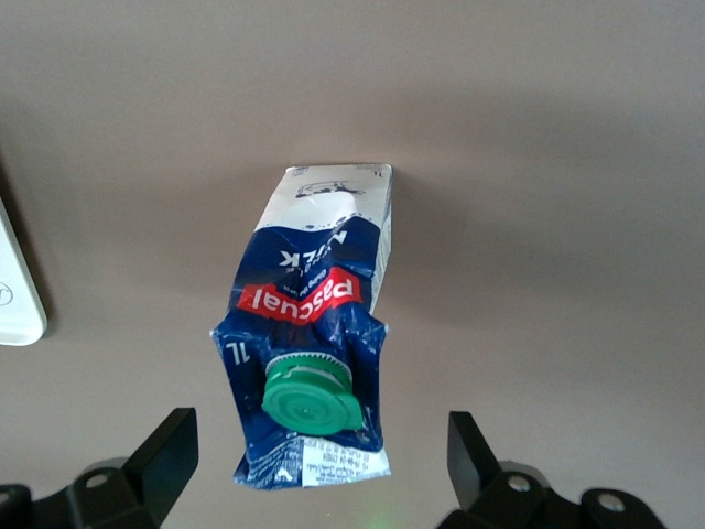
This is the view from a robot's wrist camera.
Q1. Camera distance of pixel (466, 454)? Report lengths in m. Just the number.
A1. 0.122

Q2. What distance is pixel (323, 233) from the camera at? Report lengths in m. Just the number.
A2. 0.204

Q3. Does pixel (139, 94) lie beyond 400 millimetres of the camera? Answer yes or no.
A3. no

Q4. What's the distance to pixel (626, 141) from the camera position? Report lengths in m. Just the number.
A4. 0.280

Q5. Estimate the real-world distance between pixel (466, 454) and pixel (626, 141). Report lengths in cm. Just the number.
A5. 25.6

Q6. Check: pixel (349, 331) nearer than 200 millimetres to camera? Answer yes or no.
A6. yes

